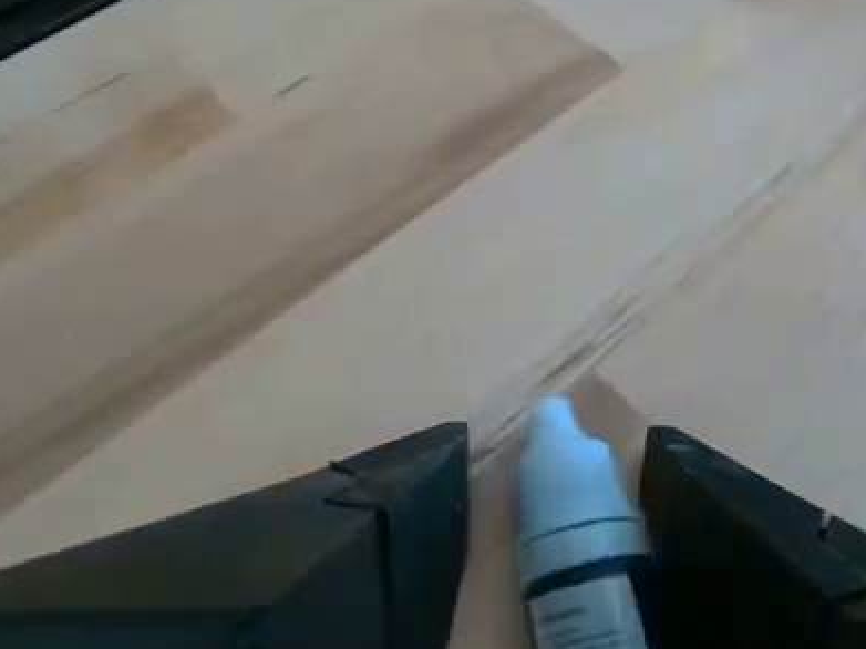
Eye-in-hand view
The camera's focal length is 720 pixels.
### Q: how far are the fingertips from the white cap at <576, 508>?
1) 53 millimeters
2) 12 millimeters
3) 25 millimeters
3

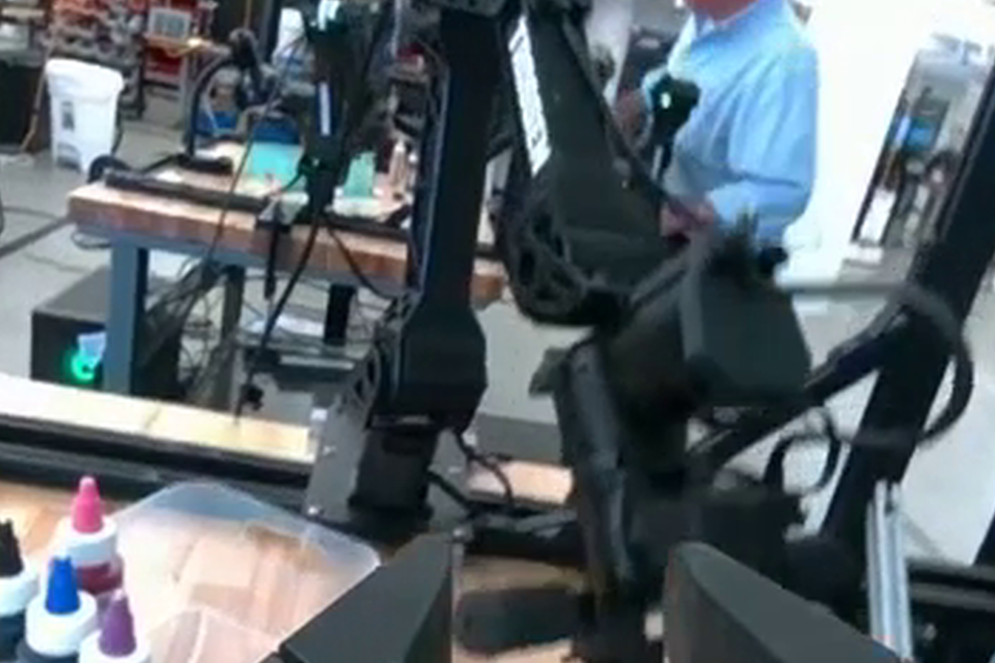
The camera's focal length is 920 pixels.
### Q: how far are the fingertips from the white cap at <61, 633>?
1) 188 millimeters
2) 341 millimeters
2

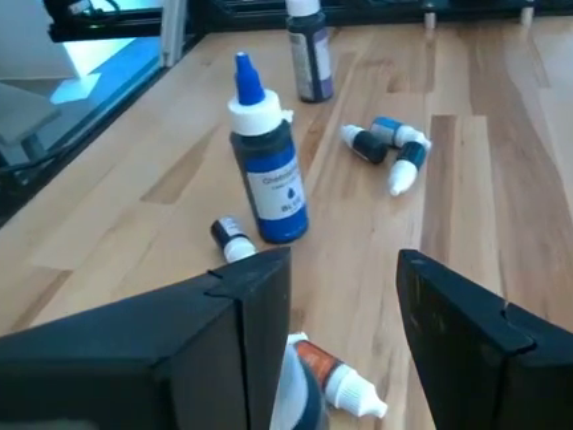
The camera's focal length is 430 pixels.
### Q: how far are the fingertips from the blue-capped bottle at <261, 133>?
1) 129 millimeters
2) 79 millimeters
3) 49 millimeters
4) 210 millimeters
1

